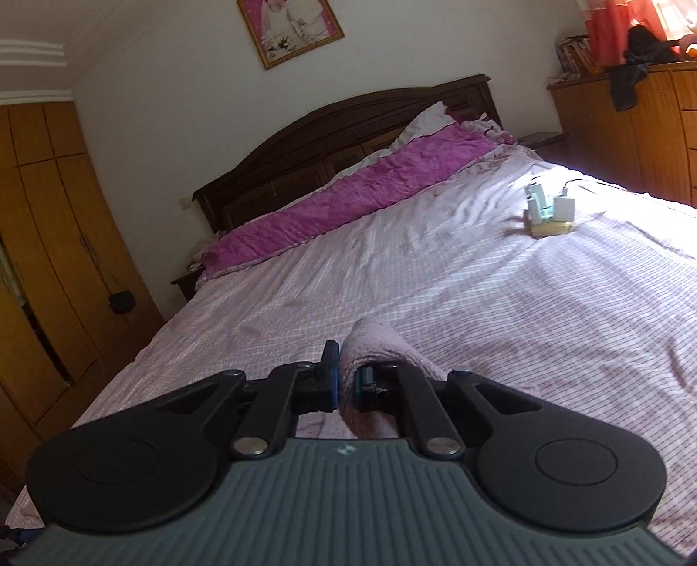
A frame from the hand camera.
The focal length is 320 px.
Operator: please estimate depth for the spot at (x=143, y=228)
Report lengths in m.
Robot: 2.28 meters from the camera.
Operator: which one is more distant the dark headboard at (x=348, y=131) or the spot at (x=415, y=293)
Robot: The farther one is the dark headboard at (x=348, y=131).
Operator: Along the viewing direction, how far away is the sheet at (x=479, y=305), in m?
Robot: Close to 0.45 meters.
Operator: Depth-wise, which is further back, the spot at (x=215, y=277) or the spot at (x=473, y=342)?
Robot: My answer is the spot at (x=215, y=277).
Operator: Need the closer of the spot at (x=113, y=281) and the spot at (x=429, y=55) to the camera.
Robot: Should be the spot at (x=429, y=55).
